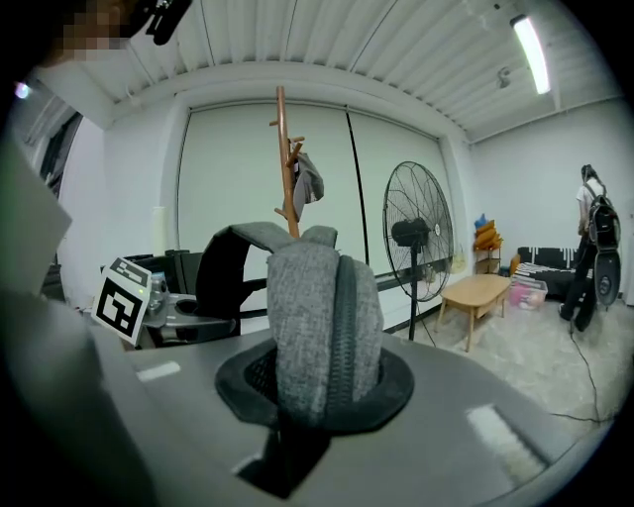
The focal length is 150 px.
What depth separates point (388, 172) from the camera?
5.094 ft

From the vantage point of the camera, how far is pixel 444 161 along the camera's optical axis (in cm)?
183.2

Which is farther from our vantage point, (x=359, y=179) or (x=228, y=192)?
(x=359, y=179)

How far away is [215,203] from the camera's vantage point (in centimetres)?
111.8

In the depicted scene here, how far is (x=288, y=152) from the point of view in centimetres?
46.1

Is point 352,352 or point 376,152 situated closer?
point 352,352

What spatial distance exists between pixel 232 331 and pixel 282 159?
20.04 inches

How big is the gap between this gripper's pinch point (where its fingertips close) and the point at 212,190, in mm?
1484

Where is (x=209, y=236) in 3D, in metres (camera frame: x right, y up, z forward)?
(-0.947, 0.112, 1.116)

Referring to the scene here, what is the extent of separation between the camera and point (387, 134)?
5.084 feet

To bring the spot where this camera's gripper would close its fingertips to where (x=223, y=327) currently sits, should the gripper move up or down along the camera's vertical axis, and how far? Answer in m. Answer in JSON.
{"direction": "down", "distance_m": 0.054}

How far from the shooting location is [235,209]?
1.17 metres

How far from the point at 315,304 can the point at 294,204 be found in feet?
1.33

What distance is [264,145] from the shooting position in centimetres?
120.7

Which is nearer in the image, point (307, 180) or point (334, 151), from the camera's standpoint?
point (307, 180)

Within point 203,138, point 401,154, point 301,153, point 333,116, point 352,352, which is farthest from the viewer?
point 401,154

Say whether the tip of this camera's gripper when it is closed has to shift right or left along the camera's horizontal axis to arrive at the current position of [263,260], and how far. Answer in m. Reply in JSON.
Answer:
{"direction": "left", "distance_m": 0.479}

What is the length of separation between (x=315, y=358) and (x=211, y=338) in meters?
0.18

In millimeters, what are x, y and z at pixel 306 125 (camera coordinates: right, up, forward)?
(-135, 1297, 1297)

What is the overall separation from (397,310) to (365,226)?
36.85 inches

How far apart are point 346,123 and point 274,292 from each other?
200.6 cm

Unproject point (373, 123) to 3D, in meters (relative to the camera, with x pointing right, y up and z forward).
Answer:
(0.687, 1.592, 1.496)

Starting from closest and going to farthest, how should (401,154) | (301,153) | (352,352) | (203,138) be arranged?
(352,352), (301,153), (203,138), (401,154)

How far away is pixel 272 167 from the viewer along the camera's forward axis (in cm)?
123.6

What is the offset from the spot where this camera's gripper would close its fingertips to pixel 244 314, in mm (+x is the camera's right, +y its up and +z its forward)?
(-697, -559, 1140)

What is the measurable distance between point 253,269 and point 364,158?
5.249 feet

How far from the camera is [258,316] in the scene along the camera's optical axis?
1.29 metres
